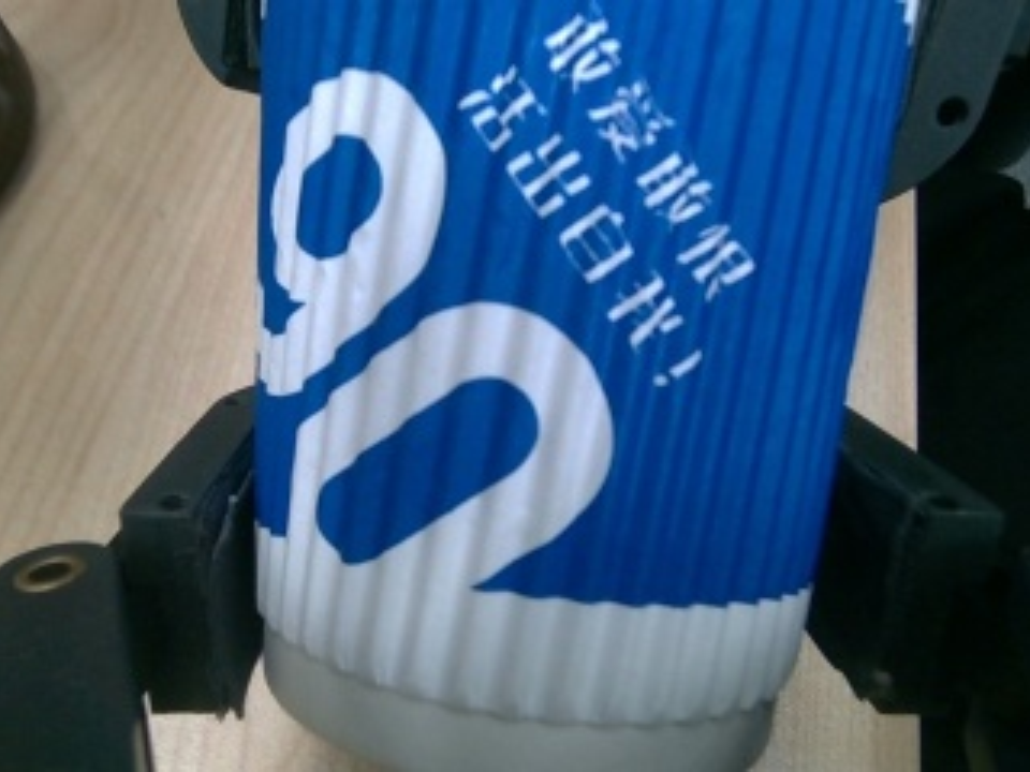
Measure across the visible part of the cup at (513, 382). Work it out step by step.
Actual span ≈ 5.2 cm
Edge pixels: (258, 380), (844, 386)
Span in pixels = sqrt((844 - 258)^2 + (386 - 380)^2) = 586 px
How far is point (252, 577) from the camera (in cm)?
7.7
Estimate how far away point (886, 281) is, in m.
0.17
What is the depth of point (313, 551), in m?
0.06
